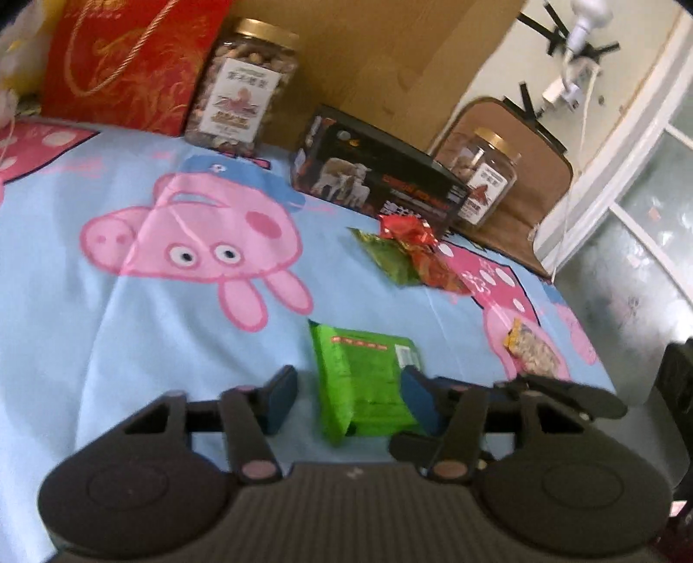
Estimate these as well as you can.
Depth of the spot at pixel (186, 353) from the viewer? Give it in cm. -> The depth is 13.9 cm.
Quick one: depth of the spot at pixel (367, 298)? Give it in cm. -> 24.3 cm.
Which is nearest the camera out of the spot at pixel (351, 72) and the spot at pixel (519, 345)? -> Looks like the spot at pixel (519, 345).
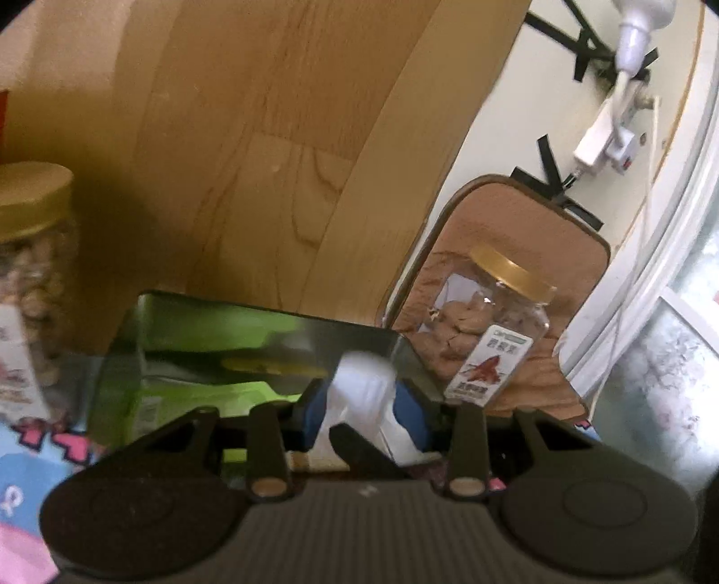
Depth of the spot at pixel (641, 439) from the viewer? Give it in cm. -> The depth is 39.4 cm.
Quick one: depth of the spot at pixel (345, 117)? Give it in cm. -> 23.0 cm.
